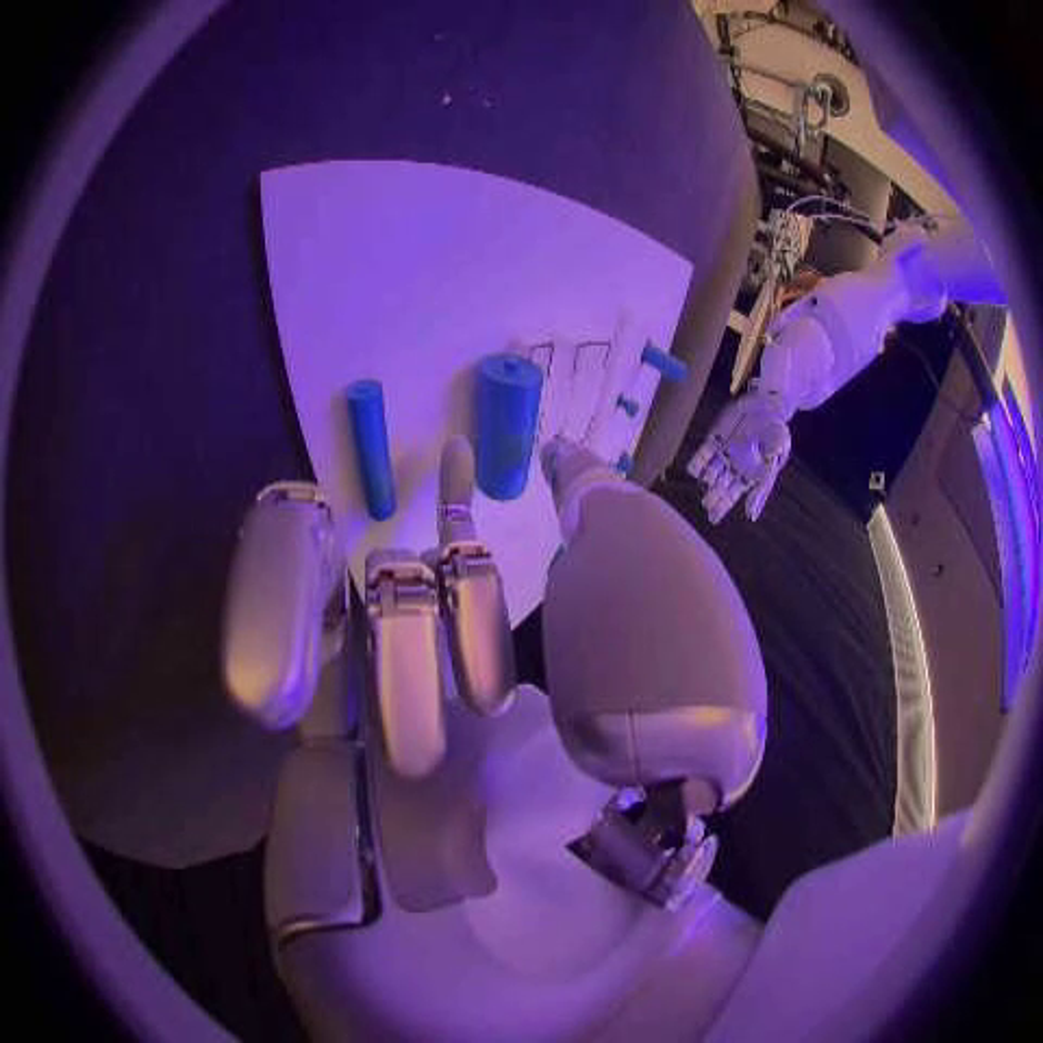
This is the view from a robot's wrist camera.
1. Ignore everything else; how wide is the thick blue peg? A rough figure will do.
approximately 3 cm
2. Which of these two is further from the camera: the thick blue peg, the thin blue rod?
the thick blue peg
